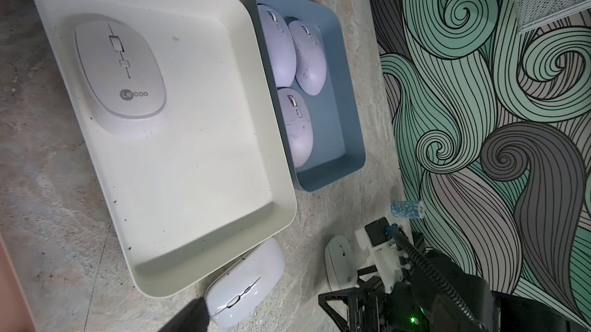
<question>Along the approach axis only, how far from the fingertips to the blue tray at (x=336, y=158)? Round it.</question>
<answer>36cm</answer>
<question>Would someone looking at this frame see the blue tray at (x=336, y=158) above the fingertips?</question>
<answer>yes</answer>
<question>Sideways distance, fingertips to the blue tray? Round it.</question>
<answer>3cm to the right</answer>
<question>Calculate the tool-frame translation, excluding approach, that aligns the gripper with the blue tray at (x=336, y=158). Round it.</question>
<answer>3cm to the right and 11cm down</answer>
